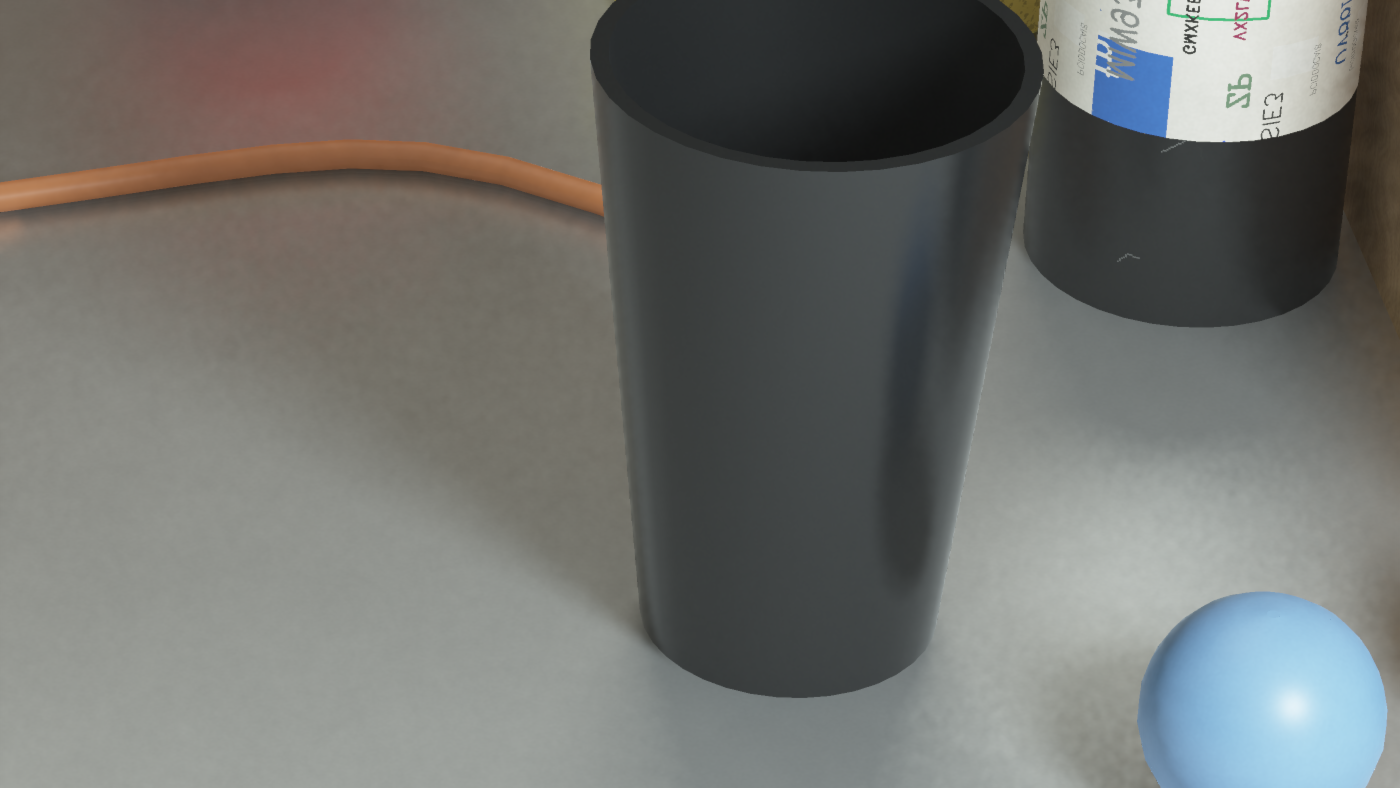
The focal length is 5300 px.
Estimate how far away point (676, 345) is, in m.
0.847
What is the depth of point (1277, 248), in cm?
98.1
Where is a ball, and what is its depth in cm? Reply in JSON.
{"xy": [1262, 698], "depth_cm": 83.1}
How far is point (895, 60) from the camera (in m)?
0.879
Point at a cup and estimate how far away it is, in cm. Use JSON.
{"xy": [804, 313], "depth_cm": 83.3}
